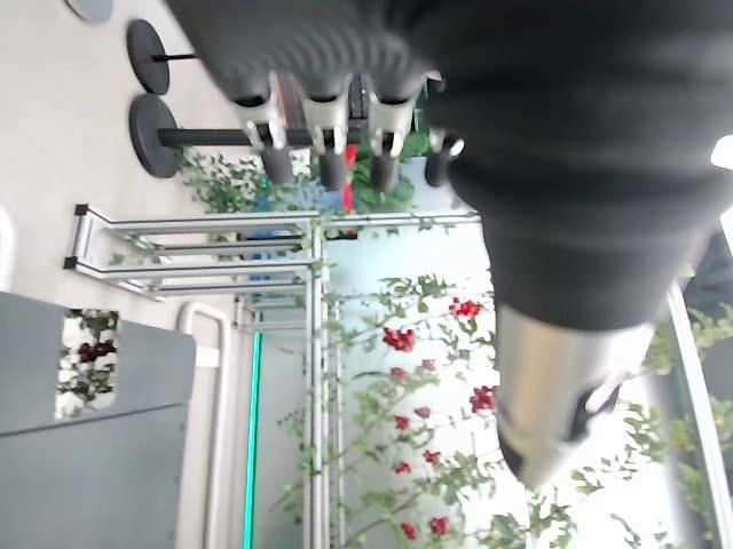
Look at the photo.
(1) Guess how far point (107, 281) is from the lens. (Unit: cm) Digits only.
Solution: 109.5
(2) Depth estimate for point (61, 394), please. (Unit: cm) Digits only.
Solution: 41.1
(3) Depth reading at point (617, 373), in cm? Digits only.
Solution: 7.5
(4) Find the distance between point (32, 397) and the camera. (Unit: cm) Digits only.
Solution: 37.4
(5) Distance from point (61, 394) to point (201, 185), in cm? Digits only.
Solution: 166.8
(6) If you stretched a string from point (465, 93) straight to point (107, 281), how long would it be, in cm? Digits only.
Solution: 132.3
